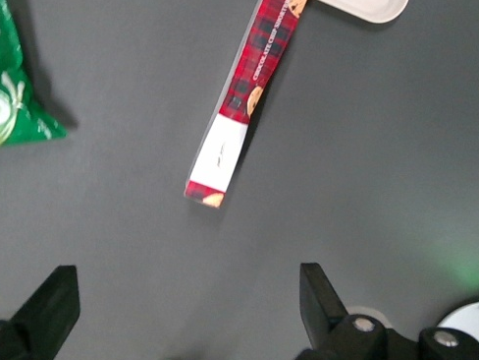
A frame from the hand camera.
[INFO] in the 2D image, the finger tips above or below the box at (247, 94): below
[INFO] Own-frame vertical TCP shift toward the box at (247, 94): up
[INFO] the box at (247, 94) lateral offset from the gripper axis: 4.6 cm right
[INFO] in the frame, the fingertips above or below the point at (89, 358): above
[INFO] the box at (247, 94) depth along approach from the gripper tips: 21.3 cm
